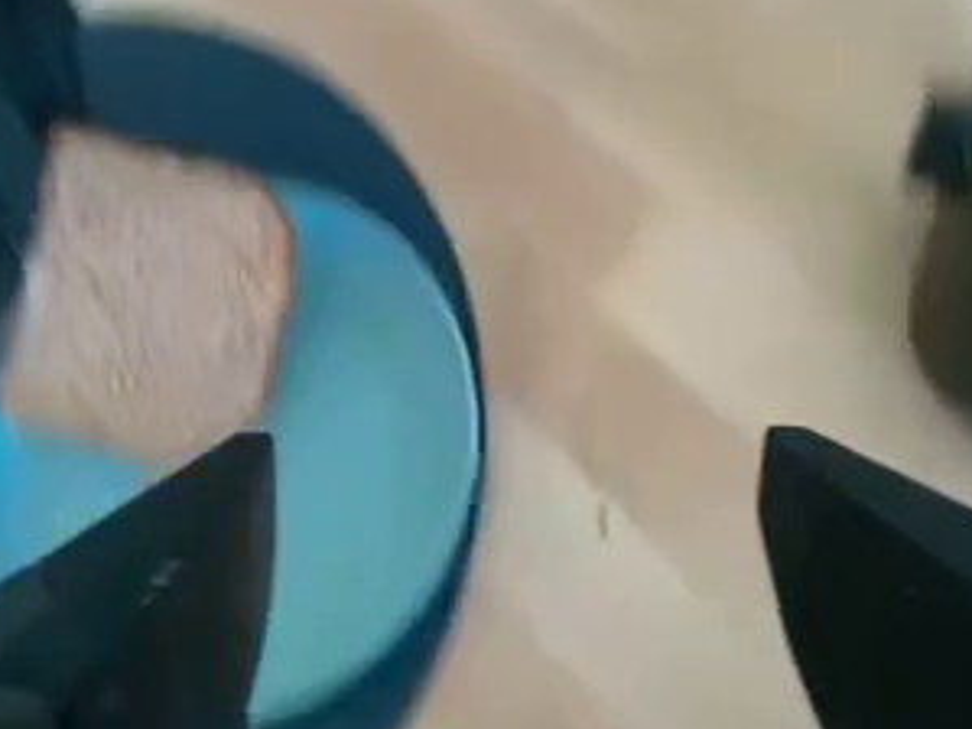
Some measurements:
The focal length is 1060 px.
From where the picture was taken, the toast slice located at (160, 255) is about 0.36 m away.
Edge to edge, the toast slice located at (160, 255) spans 0.09 m.
